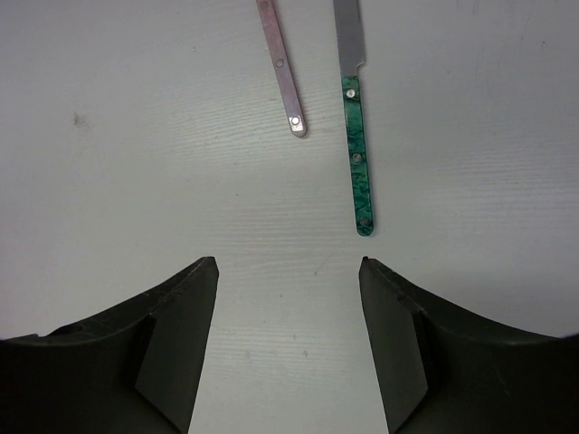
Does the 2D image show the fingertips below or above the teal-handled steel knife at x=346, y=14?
below
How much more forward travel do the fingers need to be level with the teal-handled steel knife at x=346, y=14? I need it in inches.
7.6 in
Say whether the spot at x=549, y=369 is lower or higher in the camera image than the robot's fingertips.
lower
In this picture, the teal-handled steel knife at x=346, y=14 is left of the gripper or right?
right
